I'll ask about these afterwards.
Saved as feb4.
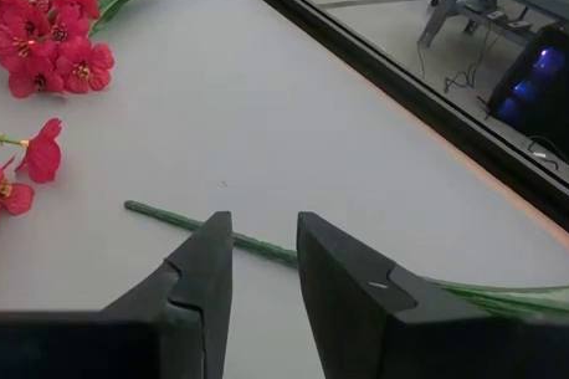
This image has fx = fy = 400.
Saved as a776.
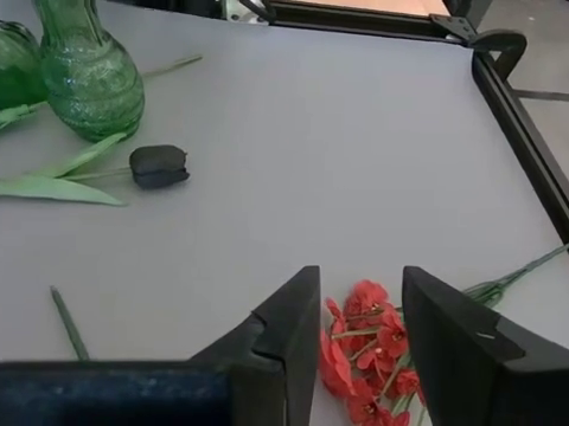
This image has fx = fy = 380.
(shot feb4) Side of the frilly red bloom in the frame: left.
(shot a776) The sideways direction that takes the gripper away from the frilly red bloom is left.
